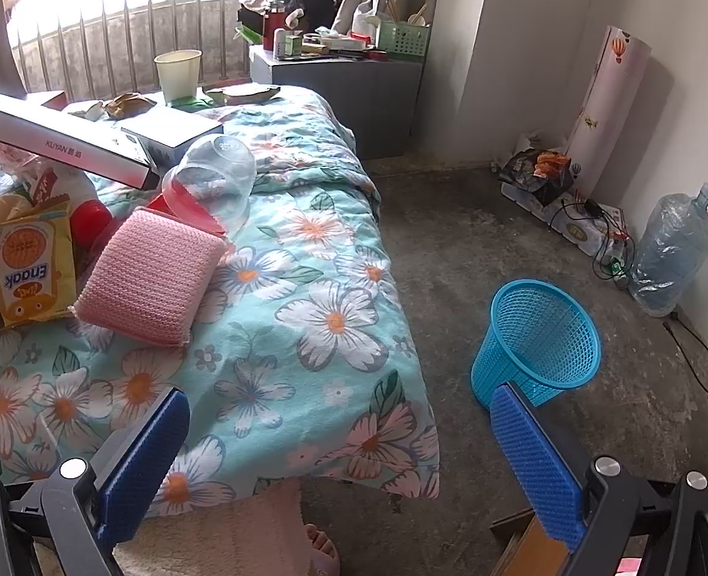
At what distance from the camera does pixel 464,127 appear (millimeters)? The camera is 1342 mm from pixel 464,127.
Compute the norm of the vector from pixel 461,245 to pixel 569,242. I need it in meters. Best guess: 0.49 m.
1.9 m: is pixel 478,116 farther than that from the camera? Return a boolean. False
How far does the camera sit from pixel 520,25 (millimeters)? Around 1049 mm.
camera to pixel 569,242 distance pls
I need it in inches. About 48 in.
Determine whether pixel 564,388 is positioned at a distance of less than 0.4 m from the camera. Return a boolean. False
